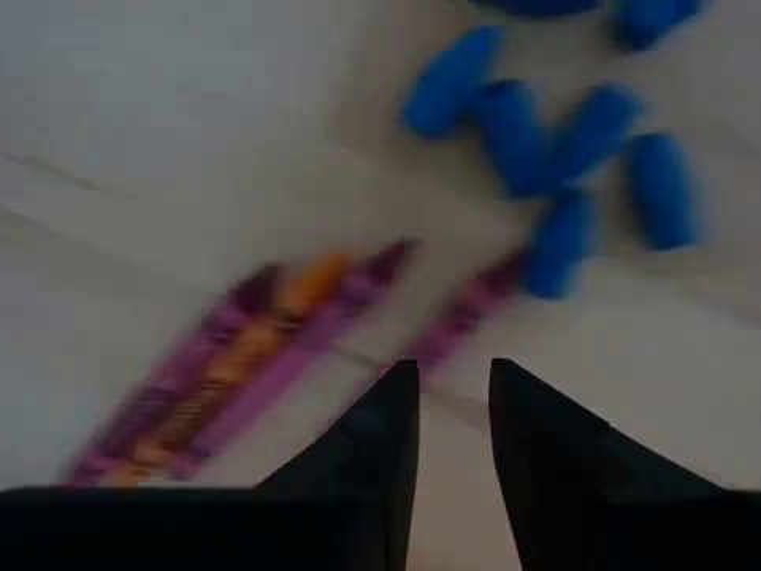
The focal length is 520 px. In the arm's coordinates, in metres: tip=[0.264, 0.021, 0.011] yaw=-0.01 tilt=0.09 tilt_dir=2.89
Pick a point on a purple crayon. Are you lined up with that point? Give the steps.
Purple crayon: pixel (370, 283)
Where the gripper would land: (458, 332)
Error right in the picture ≈ -0.021 m
Error up in the picture ≈ 0.014 m
Picture right, in the arm's axes = (cos(yaw), sin(yaw)) = (cos(-0.01), sin(-0.01)) = (1.000, -0.010)
Picture up, in the arm's axes = (-sin(yaw), cos(yaw)) = (0.010, 1.000)
Move = error right × picture right + error up × picture up = -0.021 × (1.000, -0.010) + 0.014 × (0.010, 1.000) = (-0.021, 0.014) m
Target = tip + move = (0.264, 0.021) + (-0.021, 0.014) = (0.243, 0.035) m
Length of the move = √((-0.021)² + 0.014²) = 0.025 m
Lined up (within 0.02 m)? 0.025 ≥ 0.02, so no
